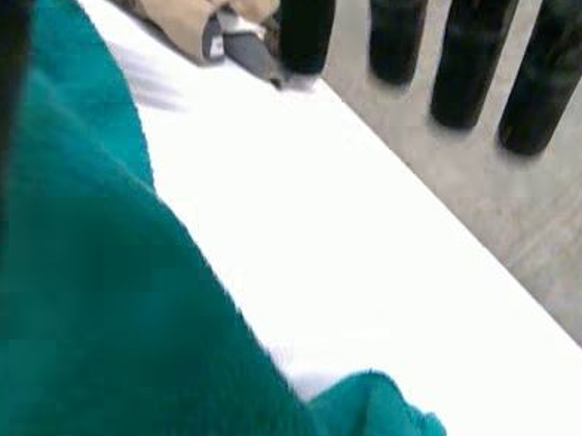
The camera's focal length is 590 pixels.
### Measure how far point column 250, row 25 and point column 184, row 128 are from each other. Give it in centimeters.
21.8 cm

### Which is nearest the camera out of point column 529, row 33 and point column 250, row 195?
point column 250, row 195

### Would point column 294, row 143 be more than 70 cm from the camera in this shot? (yes/no)
no

### Between point column 407, row 398 and point column 250, row 25, which is nearer the lens?
point column 407, row 398

### Is point column 184, row 128 or is point column 523, row 335 the farther one from the camera?
point column 523, row 335

### If you stretched a string from point column 294, row 143 straight to point column 407, row 398, how long would it be? Give it in centimeters.
27.8 cm

